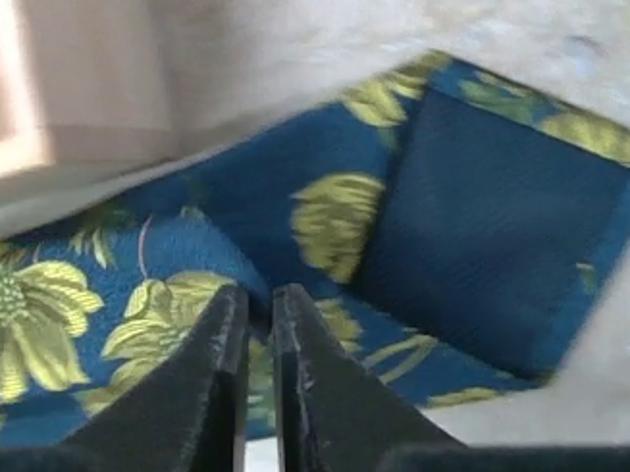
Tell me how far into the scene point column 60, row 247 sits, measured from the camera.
20.0 centimetres.

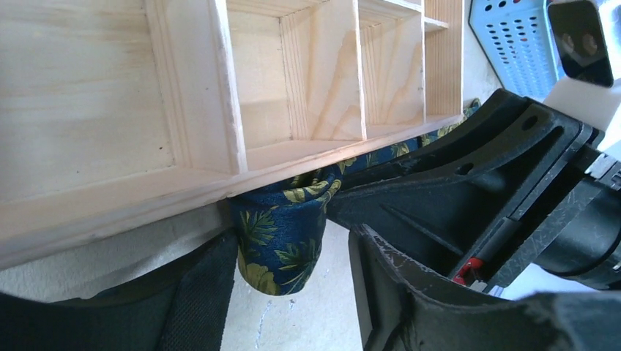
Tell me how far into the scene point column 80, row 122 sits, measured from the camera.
11.8 centimetres.

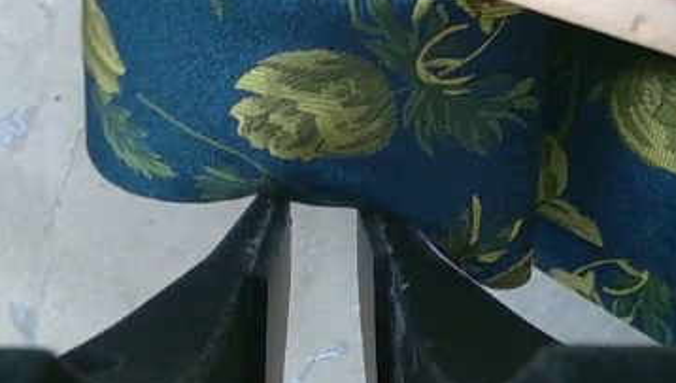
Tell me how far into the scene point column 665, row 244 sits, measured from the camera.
13.7 centimetres.

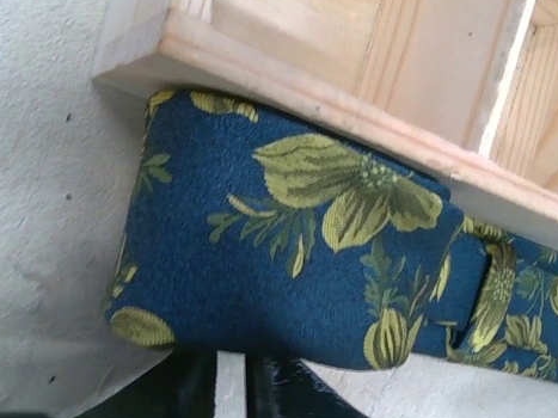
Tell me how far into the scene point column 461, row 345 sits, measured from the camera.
19.0 centimetres.

